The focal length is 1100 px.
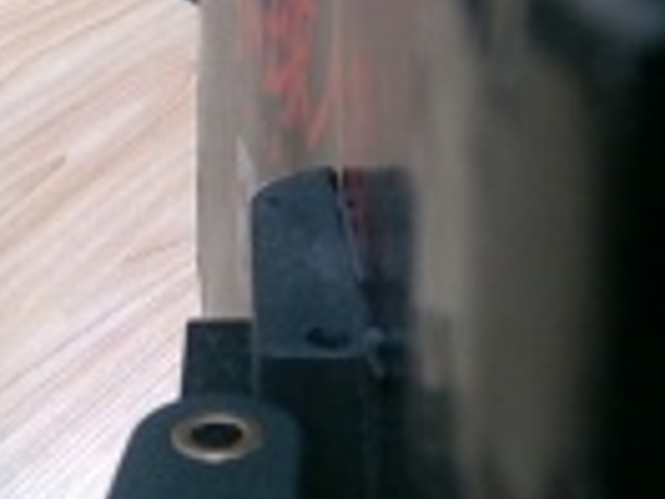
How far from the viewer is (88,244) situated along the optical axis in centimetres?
43.9

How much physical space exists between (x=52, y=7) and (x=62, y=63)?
0.137 ft

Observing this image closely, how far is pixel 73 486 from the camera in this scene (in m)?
0.37

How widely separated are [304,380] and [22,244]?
36.8cm

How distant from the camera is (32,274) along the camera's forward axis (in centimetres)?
42.3

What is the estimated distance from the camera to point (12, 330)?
0.40 metres

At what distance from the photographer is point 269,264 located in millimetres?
96

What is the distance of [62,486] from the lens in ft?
1.21

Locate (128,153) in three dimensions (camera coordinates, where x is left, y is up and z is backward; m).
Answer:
(0.091, 0.043, -0.481)

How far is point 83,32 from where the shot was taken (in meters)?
0.53

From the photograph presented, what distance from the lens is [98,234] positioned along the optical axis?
445 mm

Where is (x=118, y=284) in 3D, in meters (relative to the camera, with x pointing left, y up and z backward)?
(0.086, -0.014, -0.431)
